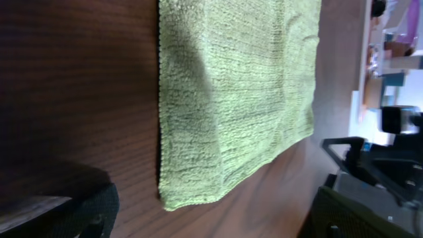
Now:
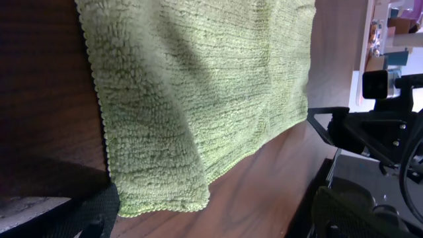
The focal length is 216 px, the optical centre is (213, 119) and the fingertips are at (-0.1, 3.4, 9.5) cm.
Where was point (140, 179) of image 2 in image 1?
[185, 176]
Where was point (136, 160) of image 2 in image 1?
[183, 161]
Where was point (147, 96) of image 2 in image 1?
[198, 111]
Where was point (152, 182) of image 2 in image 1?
[191, 179]
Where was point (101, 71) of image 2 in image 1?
[172, 91]
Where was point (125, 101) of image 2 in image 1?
[181, 114]
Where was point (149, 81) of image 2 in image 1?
[205, 99]
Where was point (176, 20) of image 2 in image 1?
[221, 54]
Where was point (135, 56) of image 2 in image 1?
[197, 81]
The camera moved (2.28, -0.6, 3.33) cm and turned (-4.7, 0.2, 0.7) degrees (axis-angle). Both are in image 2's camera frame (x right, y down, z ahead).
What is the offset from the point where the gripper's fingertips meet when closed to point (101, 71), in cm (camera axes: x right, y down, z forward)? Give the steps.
Same point in image 1: (172, 91)
Lens distortion: small
With the camera's turn undone = (172, 91) rotated by (4.7, -0.2, -0.7) degrees = (170, 73)
Disparity in x = 170 - 101 = 69 px
Pixels from centre = 170 - 213 = -43 px
Depth = (focal length · move right - pixels from centre · move ahead) / disparity = (216 · 2.28 - (-43) · 3.33) / 69 = (492.48 - (-143.19)) / 69 = 635.67 / 69 = 9.2 cm
Right of the camera = (x - centre x) · depth / focal length = (101 - 213) · 9.2 / 216 = -4.8 cm
Down from the camera = (y - centre y) · depth / focal length = (71 - 119) · 9.2 / 216 = -2.0 cm
From the fingertips = (right, down, depth) - fingertips = (-4.8, -2.0, 9.2) - (-0.1, 3.4, 9.5) = (-4.7, -5.4, -0.3) cm
Would the fingertips close on that exact spot? no
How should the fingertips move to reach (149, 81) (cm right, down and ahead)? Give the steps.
Same point in image 1: (205, 99)
Lens distortion: small
With the camera's turn undone = (205, 99) rotated by (4.7, -0.2, -0.7) degrees = (204, 81)
Disparity in x = 204 - 149 = 55 px
Pixels from centre = 204 - 213 = -9 px
Depth = (focal length · move right - pixels from centre · move ahead) / disparity = (216 · 2.28 - (-9) · 3.33) / 55 = (492.48 - (-29.97)) / 55 = 522.45 / 55 = 9.5 cm
Right of the camera = (x - centre x) · depth / focal length = (149 - 213) · 9.5 / 216 = -2.8 cm
Down from the camera = (y - centre y) · depth / focal length = (81 - 119) · 9.5 / 216 = -1.7 cm
From the fingertips = (right, down, depth) - fingertips = (-2.8, -1.7, 9.5) - (-0.1, 3.4, 9.5) = (-2.7, -5.1, 0.0) cm
Would the fingertips close on that exact spot? no
